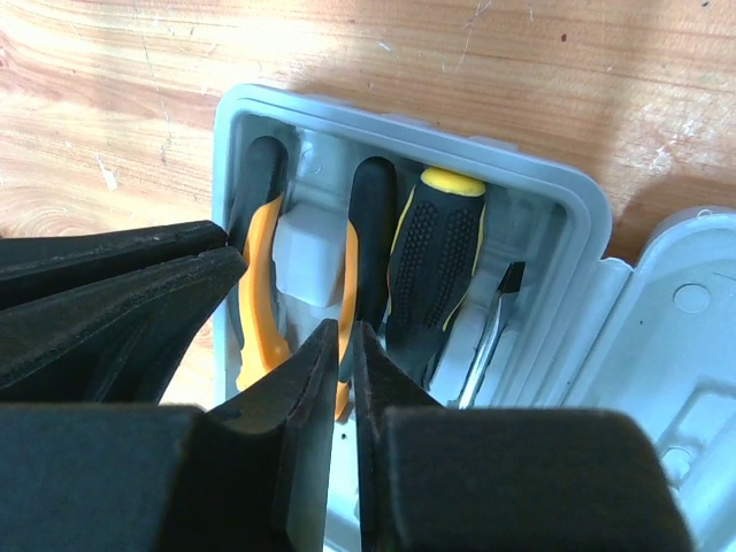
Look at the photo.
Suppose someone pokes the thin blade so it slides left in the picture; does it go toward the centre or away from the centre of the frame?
Toward the centre
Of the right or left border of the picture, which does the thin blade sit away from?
Left
